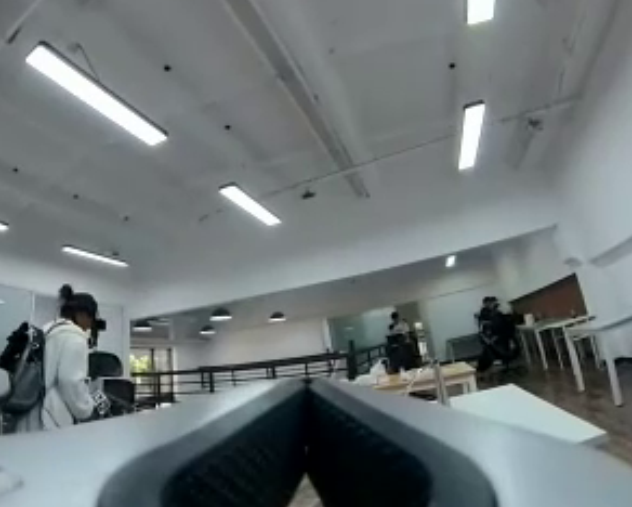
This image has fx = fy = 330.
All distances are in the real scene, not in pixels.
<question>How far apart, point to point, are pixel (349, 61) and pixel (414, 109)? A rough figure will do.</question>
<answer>Around 107 centimeters.</answer>
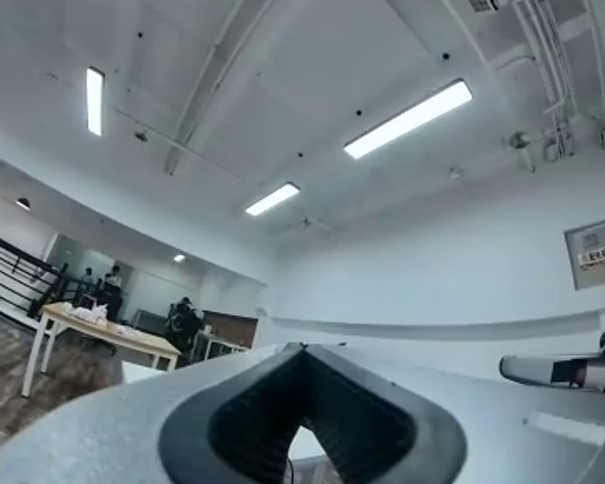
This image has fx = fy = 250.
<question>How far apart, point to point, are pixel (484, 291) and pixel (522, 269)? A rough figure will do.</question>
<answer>Around 42 centimeters.</answer>
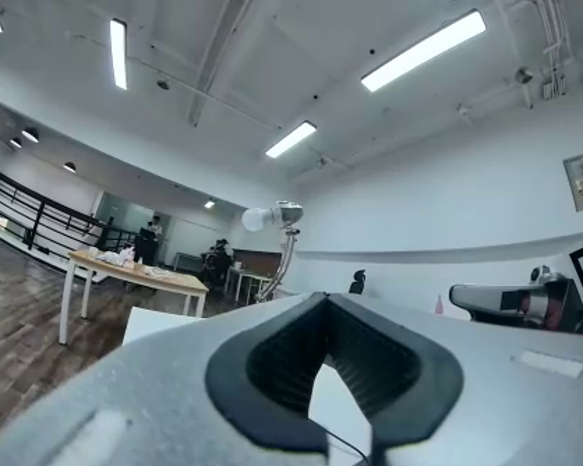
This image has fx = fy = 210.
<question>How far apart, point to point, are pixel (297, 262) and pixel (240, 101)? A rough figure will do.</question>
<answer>Around 330 centimeters.</answer>
